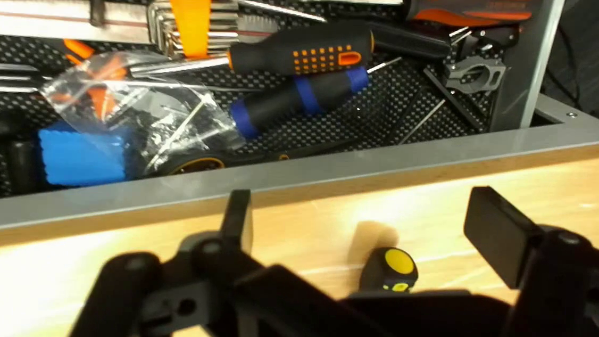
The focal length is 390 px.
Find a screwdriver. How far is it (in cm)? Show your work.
Pixel: (329, 47)
Edge pixels: (130, 72), (373, 41)
Size in pixels = √((373 - 130)² + (72 - 41)²) = 245 px
Real size ≈ 18.0 cm
Distance = focal length × real size / size in pixels = 390 × 18.0 / 245 = 28.7 cm
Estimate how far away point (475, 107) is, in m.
0.377
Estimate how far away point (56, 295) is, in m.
0.242
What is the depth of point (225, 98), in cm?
32.2
